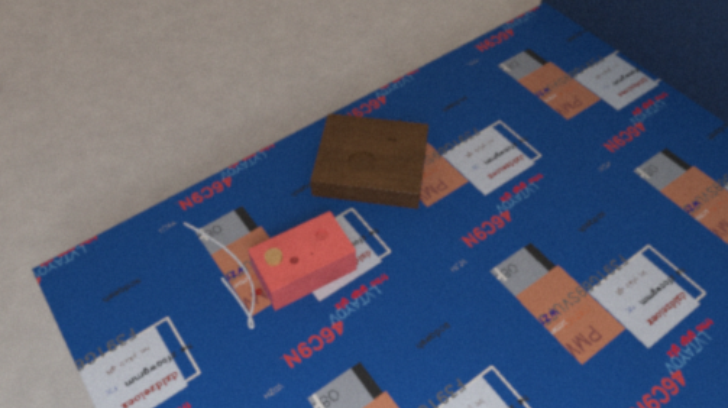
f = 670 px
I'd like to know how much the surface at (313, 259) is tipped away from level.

~0°

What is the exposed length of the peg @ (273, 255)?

~1 centimeter

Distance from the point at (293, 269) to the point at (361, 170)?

~25 centimeters

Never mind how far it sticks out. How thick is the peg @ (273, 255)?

~3 centimeters

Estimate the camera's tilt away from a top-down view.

~36°

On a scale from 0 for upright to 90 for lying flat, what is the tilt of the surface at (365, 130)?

~90°

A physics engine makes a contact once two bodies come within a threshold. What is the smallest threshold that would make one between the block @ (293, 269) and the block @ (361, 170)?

~7 centimeters

